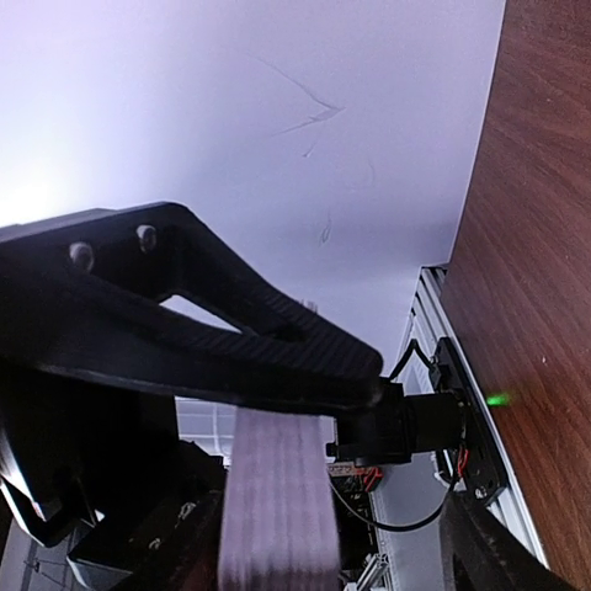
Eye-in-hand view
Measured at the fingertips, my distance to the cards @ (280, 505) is 50 millimetres.
